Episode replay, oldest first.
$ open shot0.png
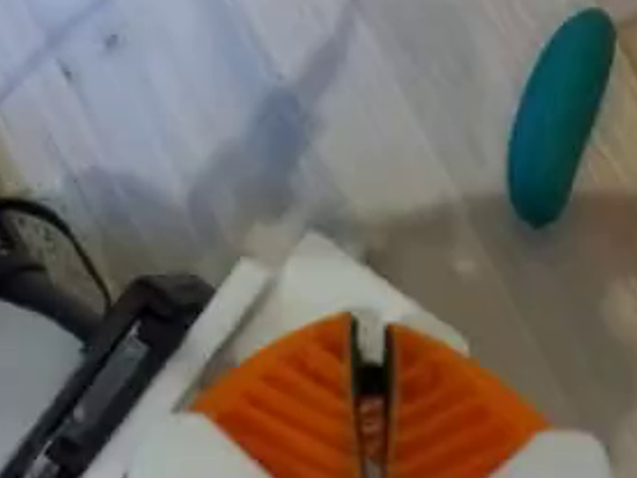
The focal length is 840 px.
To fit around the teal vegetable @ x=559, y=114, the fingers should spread 3.1cm.
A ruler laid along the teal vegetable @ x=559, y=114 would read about 8.9cm.
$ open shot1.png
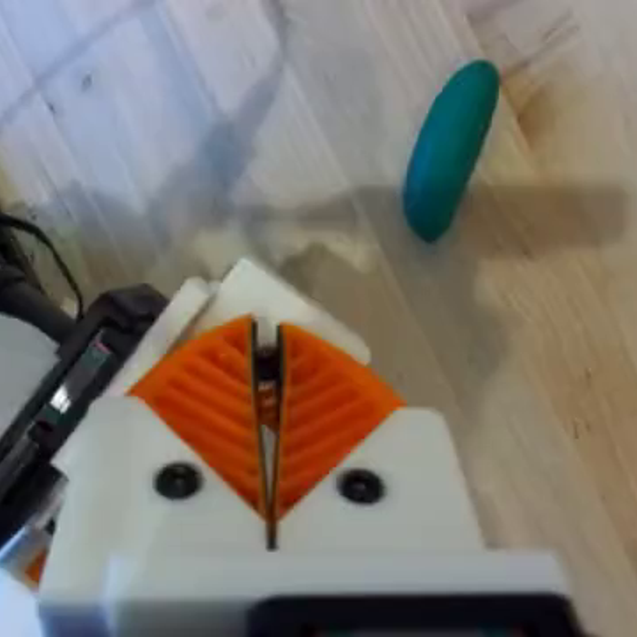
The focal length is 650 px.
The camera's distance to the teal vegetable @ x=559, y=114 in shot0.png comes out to 34.1cm.
